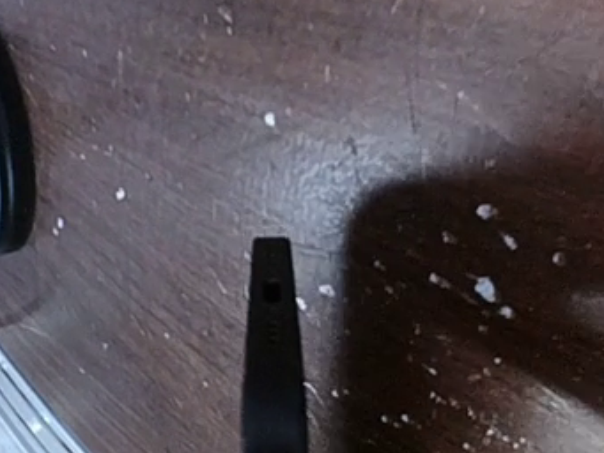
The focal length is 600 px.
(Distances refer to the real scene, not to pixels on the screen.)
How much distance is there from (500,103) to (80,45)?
0.138 m

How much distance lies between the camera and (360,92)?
4.70 inches

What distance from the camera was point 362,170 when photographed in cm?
12.4

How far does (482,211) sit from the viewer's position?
4.31 inches

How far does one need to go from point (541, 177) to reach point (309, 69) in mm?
54

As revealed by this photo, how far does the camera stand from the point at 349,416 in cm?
14.7

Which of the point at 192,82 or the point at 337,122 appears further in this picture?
the point at 192,82

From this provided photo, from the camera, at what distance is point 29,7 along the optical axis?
198 mm

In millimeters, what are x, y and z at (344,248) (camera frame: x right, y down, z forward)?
(9, 5, 133)

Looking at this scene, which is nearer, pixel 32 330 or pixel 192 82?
pixel 192 82

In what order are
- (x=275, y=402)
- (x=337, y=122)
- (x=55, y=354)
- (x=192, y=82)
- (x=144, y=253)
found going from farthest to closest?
1. (x=55, y=354)
2. (x=144, y=253)
3. (x=192, y=82)
4. (x=337, y=122)
5. (x=275, y=402)

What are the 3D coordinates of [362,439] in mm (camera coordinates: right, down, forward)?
(16, 54, 147)

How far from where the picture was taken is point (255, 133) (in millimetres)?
141

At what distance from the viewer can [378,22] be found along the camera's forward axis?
11.2cm

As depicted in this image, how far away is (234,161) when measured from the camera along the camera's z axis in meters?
0.148

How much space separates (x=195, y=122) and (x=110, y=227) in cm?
6.2

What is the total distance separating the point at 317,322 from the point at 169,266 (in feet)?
0.185

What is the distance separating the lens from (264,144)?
0.140 metres

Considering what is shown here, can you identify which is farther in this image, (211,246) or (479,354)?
(211,246)

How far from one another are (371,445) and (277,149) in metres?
0.077

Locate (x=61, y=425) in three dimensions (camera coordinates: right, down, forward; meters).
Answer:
(-0.125, 0.107, 0.288)

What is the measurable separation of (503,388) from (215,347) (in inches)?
3.50

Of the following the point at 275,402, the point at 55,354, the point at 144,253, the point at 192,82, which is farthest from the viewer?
the point at 55,354
